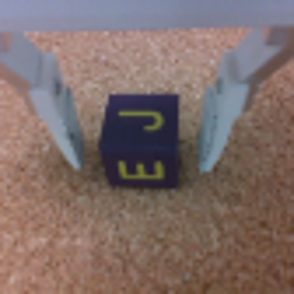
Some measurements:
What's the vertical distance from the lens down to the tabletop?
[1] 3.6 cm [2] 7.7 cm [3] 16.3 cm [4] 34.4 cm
3
